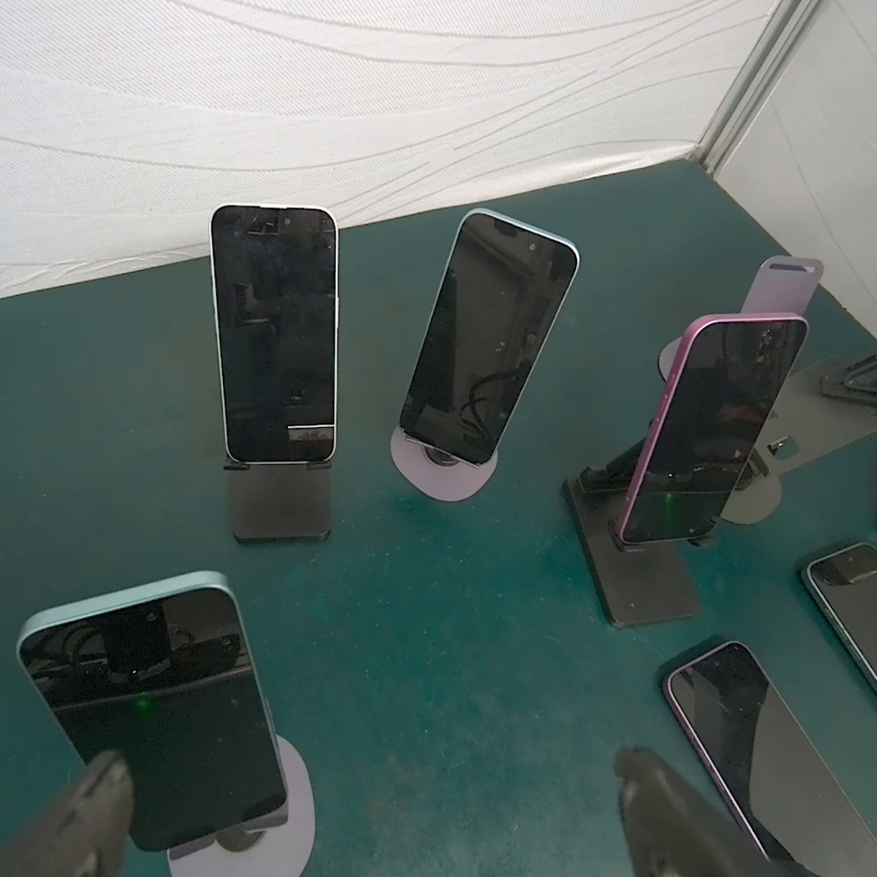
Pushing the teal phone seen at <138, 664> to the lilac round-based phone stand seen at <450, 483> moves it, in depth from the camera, farther
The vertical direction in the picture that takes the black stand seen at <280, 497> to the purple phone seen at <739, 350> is up.
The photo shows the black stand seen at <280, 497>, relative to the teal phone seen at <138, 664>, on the right.
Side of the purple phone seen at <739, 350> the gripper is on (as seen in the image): left
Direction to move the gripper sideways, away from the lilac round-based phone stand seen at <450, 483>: left.
